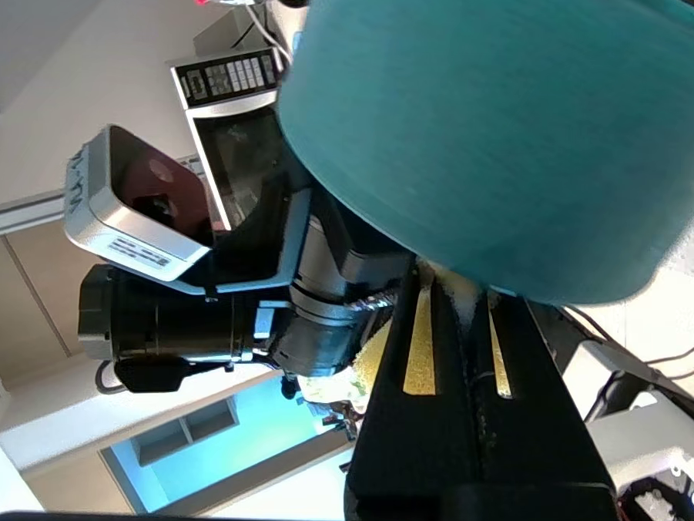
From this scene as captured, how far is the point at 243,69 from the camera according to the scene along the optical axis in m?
1.244

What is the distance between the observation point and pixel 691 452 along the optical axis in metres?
0.407

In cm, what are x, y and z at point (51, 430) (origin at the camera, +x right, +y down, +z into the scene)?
(-164.7, 95.8, 299.9)

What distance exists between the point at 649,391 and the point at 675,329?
77.6 cm

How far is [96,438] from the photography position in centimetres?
308.1

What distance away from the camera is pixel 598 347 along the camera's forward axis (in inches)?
20.94

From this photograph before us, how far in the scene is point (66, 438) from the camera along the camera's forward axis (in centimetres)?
303.1

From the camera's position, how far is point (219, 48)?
1.509 m

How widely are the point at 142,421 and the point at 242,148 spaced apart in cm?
242.8

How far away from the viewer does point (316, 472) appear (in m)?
3.514

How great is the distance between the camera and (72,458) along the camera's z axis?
3.063 meters

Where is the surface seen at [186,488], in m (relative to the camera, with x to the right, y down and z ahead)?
(-1.187, 1.696, 3.848)

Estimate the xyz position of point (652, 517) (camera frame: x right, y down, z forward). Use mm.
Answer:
(298, 251, 449)

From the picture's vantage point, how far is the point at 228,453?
13.252ft
